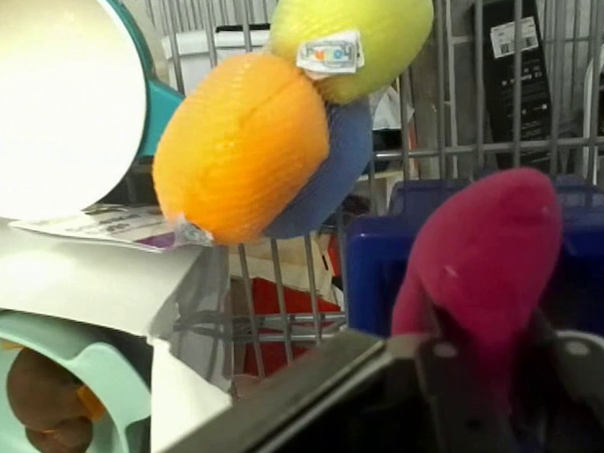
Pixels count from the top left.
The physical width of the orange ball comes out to 8 cm.
